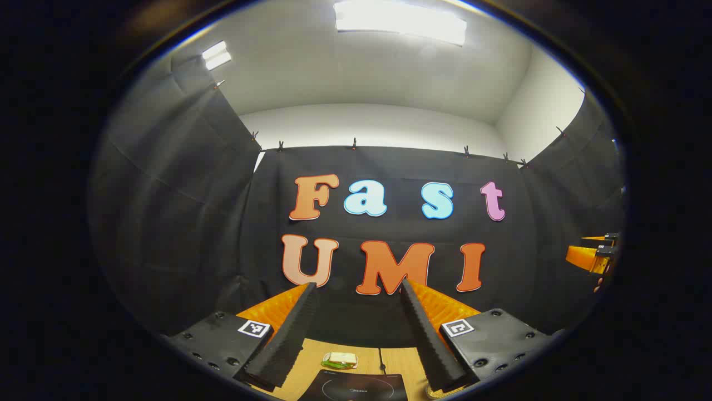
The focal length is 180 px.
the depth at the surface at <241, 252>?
28.7 inches from the camera.

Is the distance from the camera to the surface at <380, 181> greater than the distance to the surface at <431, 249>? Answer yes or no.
Yes

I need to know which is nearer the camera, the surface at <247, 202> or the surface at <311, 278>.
The surface at <311, 278> is closer to the camera.

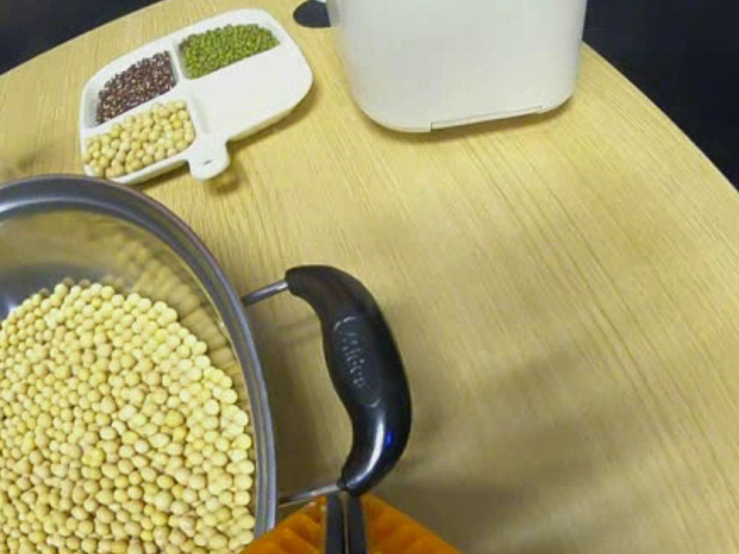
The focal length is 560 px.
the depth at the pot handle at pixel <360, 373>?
5.9 inches from the camera.

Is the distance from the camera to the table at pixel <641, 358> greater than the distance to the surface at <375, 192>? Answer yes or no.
No

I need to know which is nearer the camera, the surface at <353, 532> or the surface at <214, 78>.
The surface at <353, 532> is closer to the camera.

